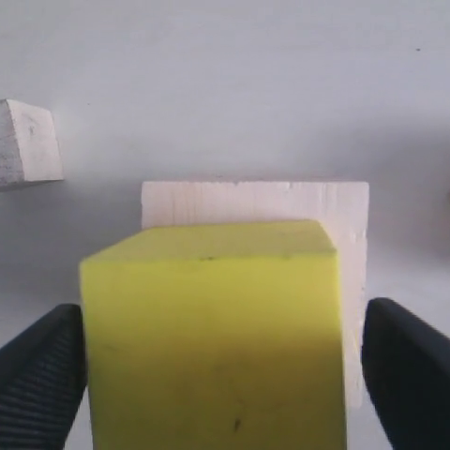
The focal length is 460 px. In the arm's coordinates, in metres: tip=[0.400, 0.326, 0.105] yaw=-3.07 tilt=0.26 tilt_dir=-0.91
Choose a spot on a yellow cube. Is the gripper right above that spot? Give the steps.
Yellow cube: at (213, 321)
Spot straight below the gripper: (224, 337)
Gap right in the picture: about -0.001 m
Gap up in the picture: about 0.012 m
Picture right, in the arm's axes = (cos(yaw), sin(yaw)) = (cos(-3.07), sin(-3.07)) = (-0.997, -0.072)
Picture up, in the arm's axes = (-sin(yaw), cos(yaw)) = (0.072, -0.997)
Move = gap right * picture right + gap up * picture up = -0.001 * (-0.997, -0.072) + 0.012 * (0.072, -0.997) = (0.002, -0.012) m
New position = tip + move = (0.400, 0.326) + (0.002, -0.012) = (0.402, 0.314) m
Distance to move = sqrt(0.002^2 + (-0.012)^2) = 0.012 m
Lined up (within 0.02 m)? 0.012 < 0.02, so yes
